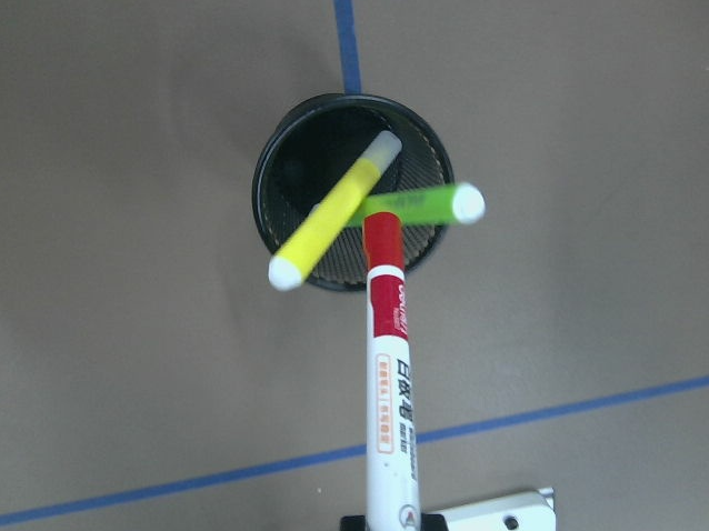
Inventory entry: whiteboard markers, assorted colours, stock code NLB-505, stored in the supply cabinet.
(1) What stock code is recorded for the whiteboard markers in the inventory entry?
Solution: The recorded stock code is NLB-505.
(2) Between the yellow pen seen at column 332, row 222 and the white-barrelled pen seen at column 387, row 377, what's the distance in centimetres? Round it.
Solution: approximately 8 cm
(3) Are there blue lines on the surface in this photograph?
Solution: Yes, blue lines are visible on the surface.
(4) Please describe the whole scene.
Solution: A round black mesh holder stands on a grey-brown surface marked with blue lines, with a yellow and a green marker resting inside it. A white marker with a red cap and printed Chinese characters extends up from the bottom edge towards the holder. Part of a white object with a dark round hole is visible near the bottom of the view.
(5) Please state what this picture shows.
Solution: The picture shows a red and white marker held in front of a black mesh holder that contains a yellow marker and a green marker.
